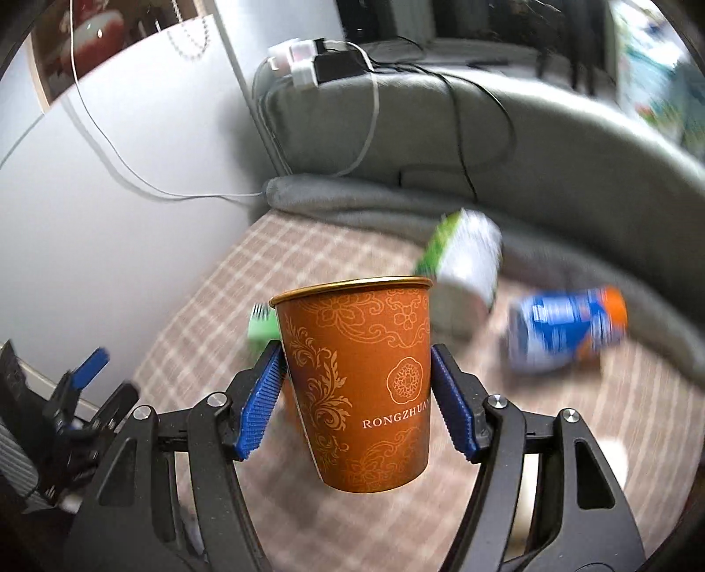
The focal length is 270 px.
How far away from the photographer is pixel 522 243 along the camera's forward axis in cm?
25.1

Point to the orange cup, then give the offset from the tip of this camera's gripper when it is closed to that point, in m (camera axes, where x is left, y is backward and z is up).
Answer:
(359, 391), offset (-0.001, 0.047, 0.000)

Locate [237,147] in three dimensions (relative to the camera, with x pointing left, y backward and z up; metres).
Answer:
(0.210, -0.418, 0.236)

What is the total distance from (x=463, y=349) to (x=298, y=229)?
295mm

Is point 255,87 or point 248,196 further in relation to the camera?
point 248,196

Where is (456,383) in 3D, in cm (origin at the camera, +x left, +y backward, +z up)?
(-3.6, -8.5, -3.7)

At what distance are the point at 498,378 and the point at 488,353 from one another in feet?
0.09

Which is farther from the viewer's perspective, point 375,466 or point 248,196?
point 248,196

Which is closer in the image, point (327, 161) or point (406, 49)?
point (327, 161)

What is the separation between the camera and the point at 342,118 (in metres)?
0.31

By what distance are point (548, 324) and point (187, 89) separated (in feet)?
1.80

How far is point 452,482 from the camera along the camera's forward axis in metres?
0.17

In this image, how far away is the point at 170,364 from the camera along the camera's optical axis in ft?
0.99

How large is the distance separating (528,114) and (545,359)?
0.22m

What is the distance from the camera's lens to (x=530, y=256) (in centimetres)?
24.6

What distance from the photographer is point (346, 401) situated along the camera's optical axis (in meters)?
0.08

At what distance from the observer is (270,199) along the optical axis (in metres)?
0.44

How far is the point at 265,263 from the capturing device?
0.38 m
